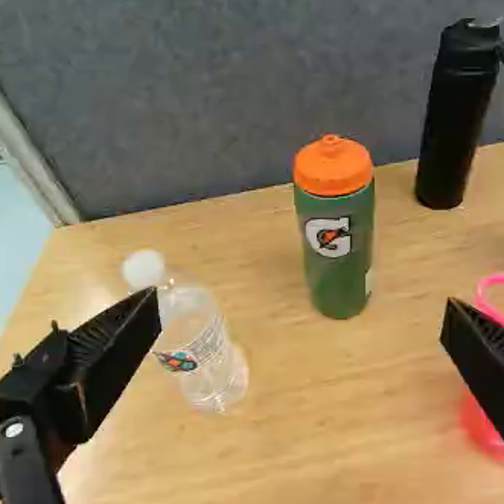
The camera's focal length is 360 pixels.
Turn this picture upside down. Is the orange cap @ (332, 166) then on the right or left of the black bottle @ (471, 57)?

right

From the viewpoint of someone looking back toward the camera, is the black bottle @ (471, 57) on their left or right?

left

